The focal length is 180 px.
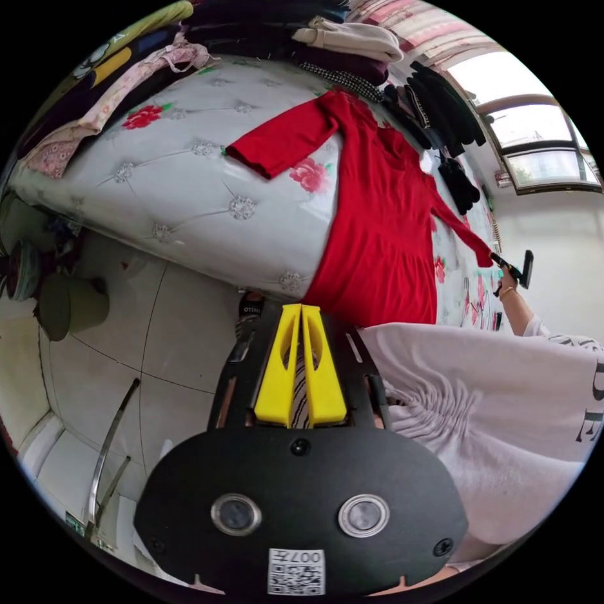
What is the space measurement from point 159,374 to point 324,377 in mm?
1056

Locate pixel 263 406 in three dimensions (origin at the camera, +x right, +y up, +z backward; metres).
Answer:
(-0.015, -0.040, -0.061)

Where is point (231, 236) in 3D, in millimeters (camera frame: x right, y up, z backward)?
(-83, 78, -198)

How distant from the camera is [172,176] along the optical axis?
157mm

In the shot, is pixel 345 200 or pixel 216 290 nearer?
pixel 345 200

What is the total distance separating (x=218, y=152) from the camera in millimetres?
180

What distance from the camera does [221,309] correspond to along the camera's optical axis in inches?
35.53

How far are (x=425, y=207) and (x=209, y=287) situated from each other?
3.161 ft

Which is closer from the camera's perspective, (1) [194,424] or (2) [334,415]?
(2) [334,415]

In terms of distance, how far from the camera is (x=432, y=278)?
1.197 ft

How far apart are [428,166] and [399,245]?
0.452 meters

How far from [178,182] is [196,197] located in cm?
3.5

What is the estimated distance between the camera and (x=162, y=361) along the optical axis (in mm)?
744

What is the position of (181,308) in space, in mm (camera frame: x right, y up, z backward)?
(-617, -29, -813)

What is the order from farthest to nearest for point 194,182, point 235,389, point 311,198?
point 311,198 → point 194,182 → point 235,389

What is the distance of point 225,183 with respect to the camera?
0.186 m

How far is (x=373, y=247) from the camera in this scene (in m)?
0.280

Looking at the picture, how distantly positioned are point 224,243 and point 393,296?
0.281 metres

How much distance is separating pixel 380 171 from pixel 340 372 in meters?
0.402

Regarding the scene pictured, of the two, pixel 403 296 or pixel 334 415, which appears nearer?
pixel 334 415

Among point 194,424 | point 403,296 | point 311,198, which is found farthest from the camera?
point 194,424

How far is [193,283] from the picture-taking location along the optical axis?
0.844m

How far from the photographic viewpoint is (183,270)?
820 mm
